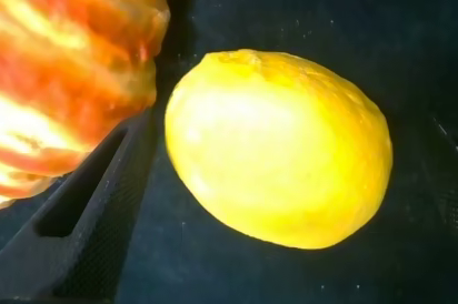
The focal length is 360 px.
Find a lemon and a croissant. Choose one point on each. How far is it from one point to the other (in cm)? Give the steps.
Lemon: pixel (279, 149), depth ≈ 10.3 cm
Croissant: pixel (29, 62), depth ≈ 10.3 cm
Gap in the image plane ≈ 7.6 cm
Depth gap = 10.3 - 10.3 = 0.0 cm
Total distance = √(gap in the image plane² + depth gap²) = √(7.6² + 0.0²) = 7.6 cm
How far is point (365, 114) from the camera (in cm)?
11.1
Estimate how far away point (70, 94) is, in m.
0.111
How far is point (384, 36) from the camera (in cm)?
13.7
